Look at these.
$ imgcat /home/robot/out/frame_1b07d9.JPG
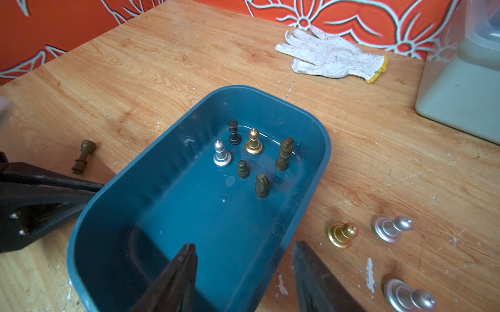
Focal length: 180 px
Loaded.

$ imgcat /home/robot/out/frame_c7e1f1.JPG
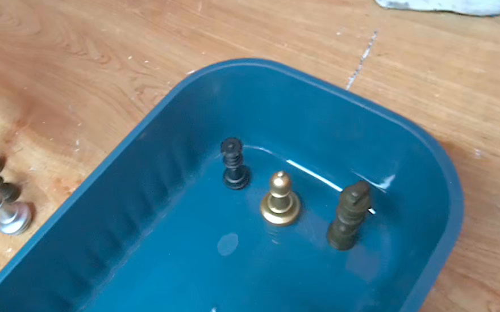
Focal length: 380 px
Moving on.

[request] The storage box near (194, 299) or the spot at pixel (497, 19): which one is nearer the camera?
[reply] the storage box near (194, 299)
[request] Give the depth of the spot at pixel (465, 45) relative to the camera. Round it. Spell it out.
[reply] thirty-three centimetres
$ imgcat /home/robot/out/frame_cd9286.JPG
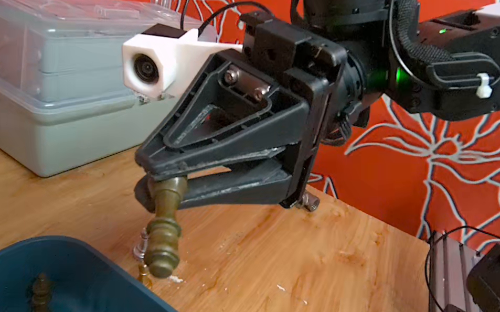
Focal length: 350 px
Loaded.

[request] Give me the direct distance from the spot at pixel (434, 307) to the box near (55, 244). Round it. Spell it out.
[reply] forty-nine centimetres
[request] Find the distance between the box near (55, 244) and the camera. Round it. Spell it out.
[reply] thirty-three centimetres
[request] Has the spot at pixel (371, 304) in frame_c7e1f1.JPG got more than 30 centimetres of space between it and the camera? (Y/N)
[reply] N
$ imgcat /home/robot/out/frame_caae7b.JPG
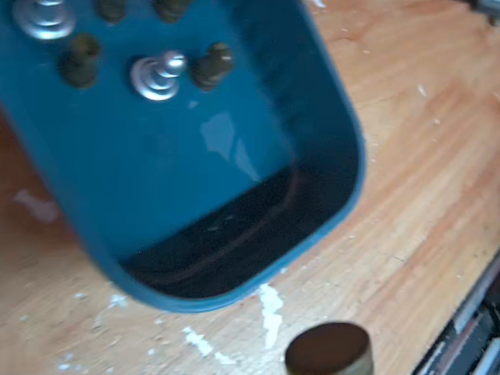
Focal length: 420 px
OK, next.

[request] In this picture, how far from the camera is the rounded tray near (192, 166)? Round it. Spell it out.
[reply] twenty-seven centimetres
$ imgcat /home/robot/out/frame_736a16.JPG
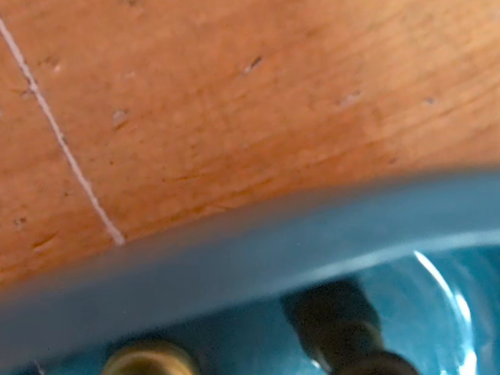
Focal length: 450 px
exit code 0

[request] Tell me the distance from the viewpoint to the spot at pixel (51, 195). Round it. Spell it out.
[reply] ten centimetres
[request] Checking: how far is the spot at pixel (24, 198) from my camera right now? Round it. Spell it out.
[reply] ten centimetres
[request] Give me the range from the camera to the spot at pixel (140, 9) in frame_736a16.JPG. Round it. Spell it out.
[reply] nine centimetres
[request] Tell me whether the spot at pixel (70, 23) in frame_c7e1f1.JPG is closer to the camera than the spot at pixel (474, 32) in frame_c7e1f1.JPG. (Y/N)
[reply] N
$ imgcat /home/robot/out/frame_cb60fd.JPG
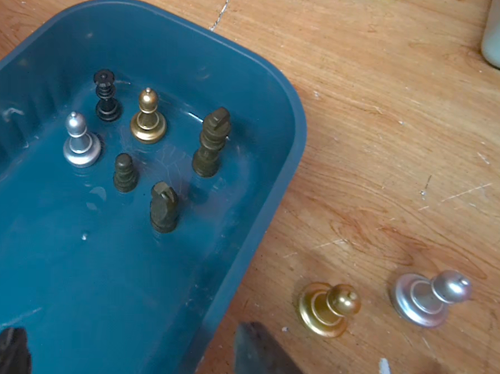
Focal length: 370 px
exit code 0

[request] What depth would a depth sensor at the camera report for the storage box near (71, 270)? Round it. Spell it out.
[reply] twenty centimetres
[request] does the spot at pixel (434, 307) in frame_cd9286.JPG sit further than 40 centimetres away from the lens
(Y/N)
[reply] Y
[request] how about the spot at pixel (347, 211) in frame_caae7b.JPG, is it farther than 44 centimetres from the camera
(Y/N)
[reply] N
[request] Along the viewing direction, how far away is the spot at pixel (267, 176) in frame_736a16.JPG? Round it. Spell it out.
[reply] ten centimetres
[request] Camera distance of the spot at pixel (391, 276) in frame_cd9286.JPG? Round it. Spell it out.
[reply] fifty-four centimetres
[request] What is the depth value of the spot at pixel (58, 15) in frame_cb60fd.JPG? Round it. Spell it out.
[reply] twenty-one centimetres
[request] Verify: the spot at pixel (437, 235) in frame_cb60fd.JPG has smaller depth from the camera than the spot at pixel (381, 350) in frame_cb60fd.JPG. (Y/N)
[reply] N
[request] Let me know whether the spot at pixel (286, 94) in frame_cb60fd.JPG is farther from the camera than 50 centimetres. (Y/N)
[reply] N
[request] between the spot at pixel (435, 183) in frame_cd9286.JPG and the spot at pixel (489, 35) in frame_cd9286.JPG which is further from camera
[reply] the spot at pixel (435, 183) in frame_cd9286.JPG
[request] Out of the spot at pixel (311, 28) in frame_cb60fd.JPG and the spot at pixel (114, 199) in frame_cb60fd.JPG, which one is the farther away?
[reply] the spot at pixel (311, 28) in frame_cb60fd.JPG
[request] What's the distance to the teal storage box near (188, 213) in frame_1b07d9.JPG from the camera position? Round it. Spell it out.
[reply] twenty-two centimetres
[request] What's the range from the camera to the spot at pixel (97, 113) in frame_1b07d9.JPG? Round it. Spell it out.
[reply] thirty-three centimetres
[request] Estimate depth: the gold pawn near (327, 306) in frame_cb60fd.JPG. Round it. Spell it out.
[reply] twenty-one centimetres
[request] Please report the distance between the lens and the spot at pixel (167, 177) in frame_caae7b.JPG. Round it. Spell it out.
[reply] twenty-seven centimetres
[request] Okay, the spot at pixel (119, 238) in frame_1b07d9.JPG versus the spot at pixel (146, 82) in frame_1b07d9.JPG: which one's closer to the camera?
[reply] the spot at pixel (119, 238) in frame_1b07d9.JPG
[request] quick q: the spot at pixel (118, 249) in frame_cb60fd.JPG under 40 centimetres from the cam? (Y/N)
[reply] Y
